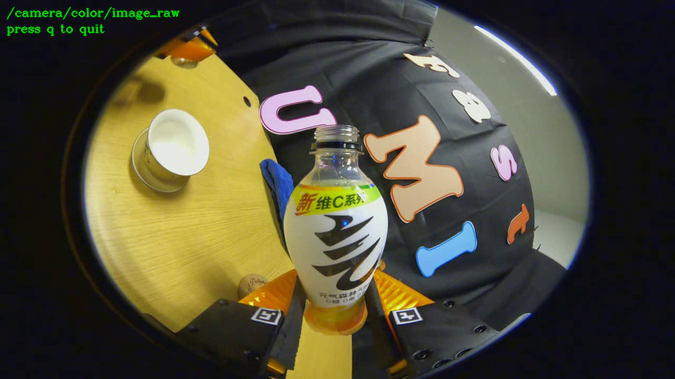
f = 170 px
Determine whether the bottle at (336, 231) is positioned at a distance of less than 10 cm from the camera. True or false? True
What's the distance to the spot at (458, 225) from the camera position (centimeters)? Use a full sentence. The range from the camera to the spot at (458, 225) is 57.4 cm.
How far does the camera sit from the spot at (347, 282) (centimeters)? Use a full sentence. In camera coordinates, the spot at (347, 282) has a depth of 8.6 cm.
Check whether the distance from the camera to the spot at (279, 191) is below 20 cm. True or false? False
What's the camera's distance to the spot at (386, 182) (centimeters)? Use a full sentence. The spot at (386, 182) sits 62.2 cm from the camera.
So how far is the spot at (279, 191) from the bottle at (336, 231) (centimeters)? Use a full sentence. In the real scene, the spot at (279, 191) and the bottle at (336, 231) are separated by 40.4 cm, point to point.
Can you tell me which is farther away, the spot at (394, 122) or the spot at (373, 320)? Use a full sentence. From the camera's viewpoint, the farther of the spot at (394, 122) and the spot at (373, 320) is the spot at (394, 122).
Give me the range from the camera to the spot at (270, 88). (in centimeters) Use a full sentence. In this image, the depth of the spot at (270, 88) is roughly 65.8 cm.
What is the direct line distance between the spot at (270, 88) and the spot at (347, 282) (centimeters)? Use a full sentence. The spot at (347, 282) lies at a distance from the spot at (270, 88) of about 94.4 cm.
